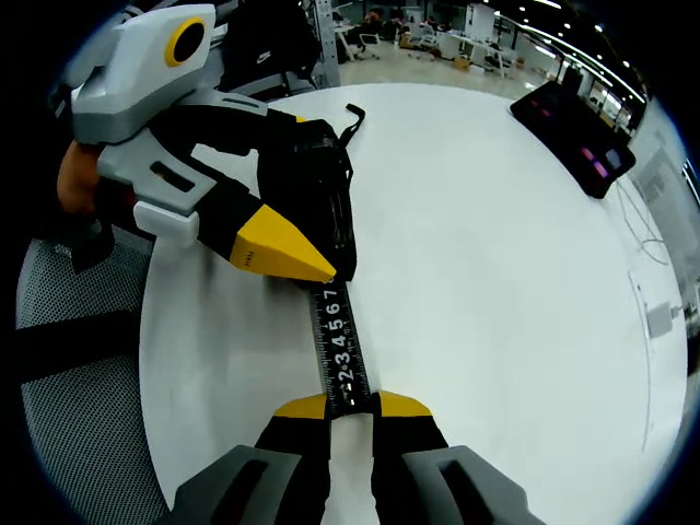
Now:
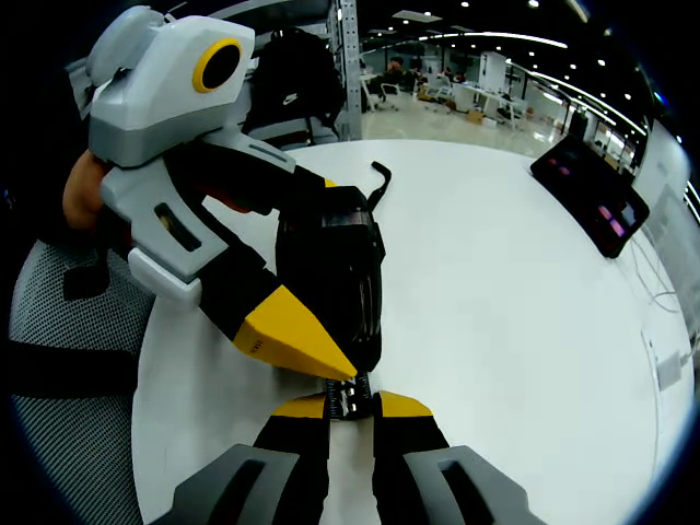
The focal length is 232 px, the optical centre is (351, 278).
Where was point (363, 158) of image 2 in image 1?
[339, 102]
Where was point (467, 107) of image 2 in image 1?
[453, 55]
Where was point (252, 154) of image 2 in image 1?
[226, 106]
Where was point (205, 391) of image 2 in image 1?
[205, 331]
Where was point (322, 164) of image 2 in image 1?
[297, 110]
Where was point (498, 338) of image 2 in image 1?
[476, 257]
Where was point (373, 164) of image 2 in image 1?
[348, 106]
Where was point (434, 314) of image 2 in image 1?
[412, 234]
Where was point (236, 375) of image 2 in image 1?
[232, 310]
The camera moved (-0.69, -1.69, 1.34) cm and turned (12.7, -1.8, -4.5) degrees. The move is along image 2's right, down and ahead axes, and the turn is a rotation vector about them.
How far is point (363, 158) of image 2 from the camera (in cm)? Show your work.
Match in image 1: (339, 102)
Lens distortion: too large to triangulate
Estimated depth ≈ 31.2 cm
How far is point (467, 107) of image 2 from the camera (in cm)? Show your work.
Match in image 1: (453, 55)
Lens distortion: too large to triangulate
Estimated depth ≈ 279.8 cm
